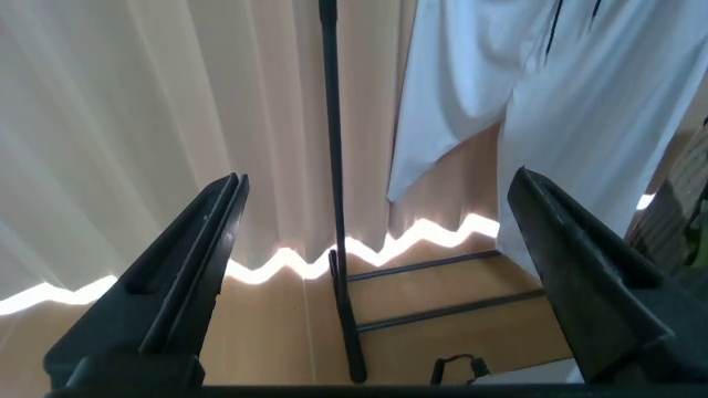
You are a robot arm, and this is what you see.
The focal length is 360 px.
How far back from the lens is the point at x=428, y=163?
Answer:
About 0.880 meters.
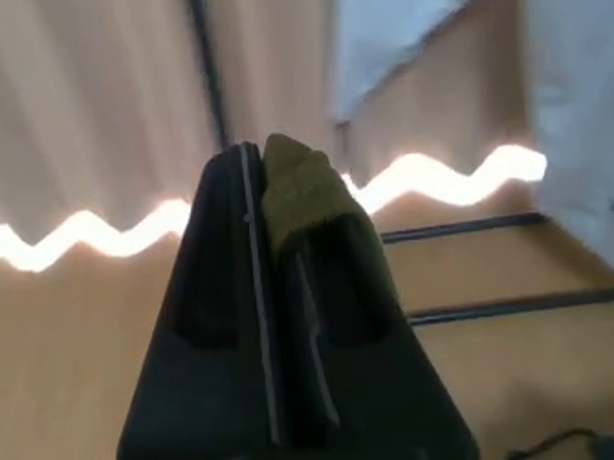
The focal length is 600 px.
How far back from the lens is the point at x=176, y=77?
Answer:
About 0.850 meters.
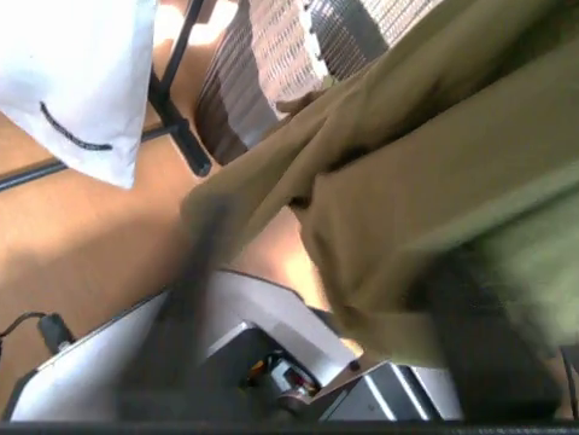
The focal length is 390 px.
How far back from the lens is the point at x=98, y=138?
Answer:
About 0.515 meters.
